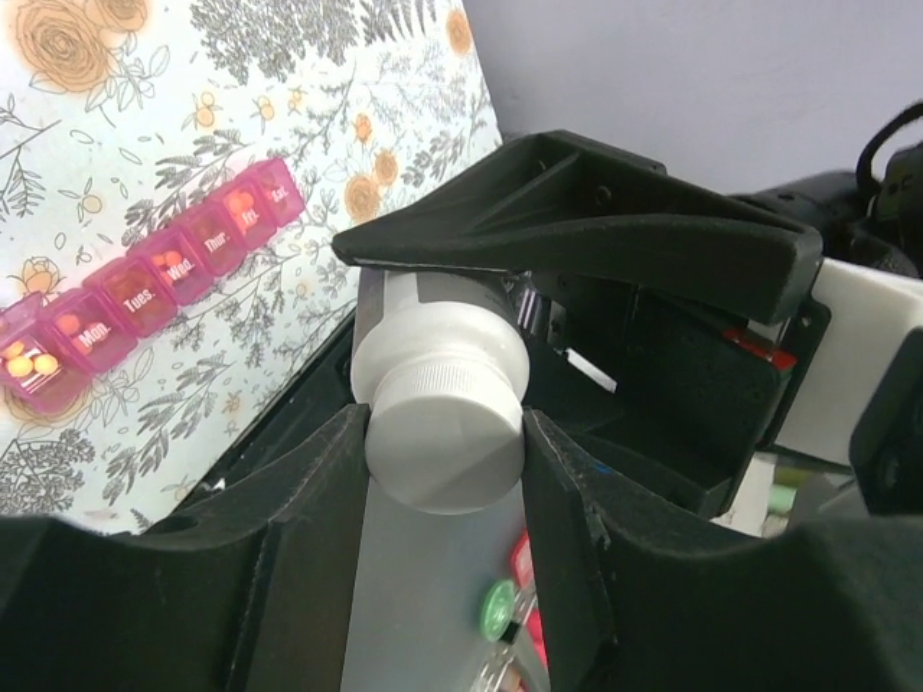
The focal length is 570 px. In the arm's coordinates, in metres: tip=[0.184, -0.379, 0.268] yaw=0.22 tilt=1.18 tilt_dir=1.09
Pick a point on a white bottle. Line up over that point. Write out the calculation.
White bottle: at (440, 356)
Where the gripper would land: (52, 363)
Gap right in the picture ≈ -0.009 m, ignoring height (the point only appears right of the landing spot because of the viewpoint)
Gap up in the picture ≈ 0.017 m
Picture right, in the arm's axes = (cos(yaw), sin(yaw)) = (cos(0.22), sin(0.22)) = (0.976, 0.218)
Picture up, in the arm's axes = (-sin(yaw), cos(yaw)) = (-0.218, 0.976)
Move = gap right × picture right + gap up × picture up = -0.009 × (0.976, 0.218) + 0.017 × (-0.218, 0.976) = (-0.012, 0.015) m
Target = tip + move = (0.184, -0.379) + (-0.012, 0.015) = (0.172, -0.364) m
Length of the move = √((-0.012)² + 0.015²) = 0.019 m
Lined up to begin with (within 0.02 m)? 0.019 < 0.02, so yes
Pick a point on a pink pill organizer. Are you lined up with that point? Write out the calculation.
Pink pill organizer: at (72, 339)
Where the gripper would land: (52, 363)
Gap right in the picture ≈ 0.008 m
Gap up in the picture ≈ 0.012 m
Picture right, in the arm's axes = (cos(yaw), sin(yaw)) = (cos(0.22), sin(0.22)) = (0.976, 0.218)
Picture up, in the arm's axes = (-sin(yaw), cos(yaw)) = (-0.218, 0.976)
Move = gap right × picture right + gap up × picture up = 0.008 × (0.976, 0.218) + 0.012 × (-0.218, 0.976) = (0.005, 0.013) m
Target = tip + move = (0.184, -0.379) + (0.005, 0.013) = (0.189, -0.366) m
Length of the move = √(0.005² + 0.013²) = 0.014 m
Lined up (within 0.02 m)? 0.014 < 0.02, so yes
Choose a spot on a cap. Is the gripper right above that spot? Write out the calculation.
Cap: at (443, 438)
Where the gripper would land: (52, 363)
Gap right in the picture ≈ -0.016 m, ignoring height (the point only appears right of the landing spot because of the viewpoint)
Gap up in the picture ≈ 0.000 m
Picture right, in the arm's axes = (cos(yaw), sin(yaw)) = (cos(0.22), sin(0.22)) = (0.976, 0.218)
Picture up, in the arm's axes = (-sin(yaw), cos(yaw)) = (-0.218, 0.976)
Move = gap right × picture right + gap up × picture up = -0.016 × (0.976, 0.218) + 0.000 × (-0.218, 0.976) = (-0.016, -0.003) m
Target = tip + move = (0.184, -0.379) + (-0.016, -0.003) = (0.168, -0.382) m
Length of the move = √((-0.016)² + (-0.003)²) = 0.016 m
Lined up (within 0.02 m)? 0.016 < 0.02, so yes
